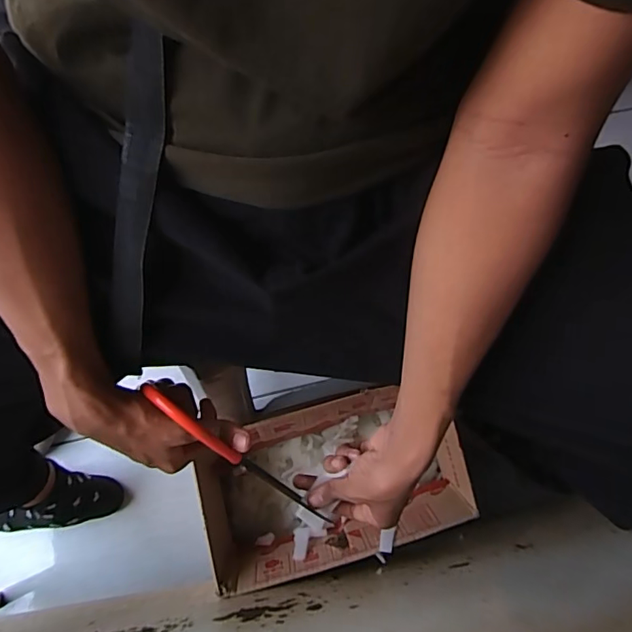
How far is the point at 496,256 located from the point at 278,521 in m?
0.507

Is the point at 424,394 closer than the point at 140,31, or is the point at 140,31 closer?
the point at 140,31

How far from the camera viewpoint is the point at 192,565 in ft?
2.467

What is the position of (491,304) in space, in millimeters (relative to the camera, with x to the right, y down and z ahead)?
(105, -7, 296)

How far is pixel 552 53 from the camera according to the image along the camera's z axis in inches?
8.23

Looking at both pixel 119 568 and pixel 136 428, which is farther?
pixel 119 568

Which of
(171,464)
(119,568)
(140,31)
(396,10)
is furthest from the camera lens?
(119,568)

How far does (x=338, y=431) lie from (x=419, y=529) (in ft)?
0.553

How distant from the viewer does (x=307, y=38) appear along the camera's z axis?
211 millimetres

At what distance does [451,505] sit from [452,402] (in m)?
0.298

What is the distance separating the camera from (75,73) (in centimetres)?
28.7

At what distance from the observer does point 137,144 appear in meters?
0.289

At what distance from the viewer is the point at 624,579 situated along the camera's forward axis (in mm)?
349

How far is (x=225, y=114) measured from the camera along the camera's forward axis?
0.886ft

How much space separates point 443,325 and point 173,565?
25.45 inches

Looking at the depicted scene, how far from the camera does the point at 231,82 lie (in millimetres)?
260

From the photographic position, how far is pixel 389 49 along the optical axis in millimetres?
210

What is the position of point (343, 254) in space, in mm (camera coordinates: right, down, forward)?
(19, -42, 333)

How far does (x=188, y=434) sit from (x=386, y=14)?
1.011ft

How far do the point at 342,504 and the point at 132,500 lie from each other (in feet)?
1.537

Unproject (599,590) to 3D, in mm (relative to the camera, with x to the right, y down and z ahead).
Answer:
(193, 187, 337)

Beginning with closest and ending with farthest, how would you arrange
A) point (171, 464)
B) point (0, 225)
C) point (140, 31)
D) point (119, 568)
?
1. point (140, 31)
2. point (0, 225)
3. point (171, 464)
4. point (119, 568)

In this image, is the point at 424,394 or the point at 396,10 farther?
the point at 424,394
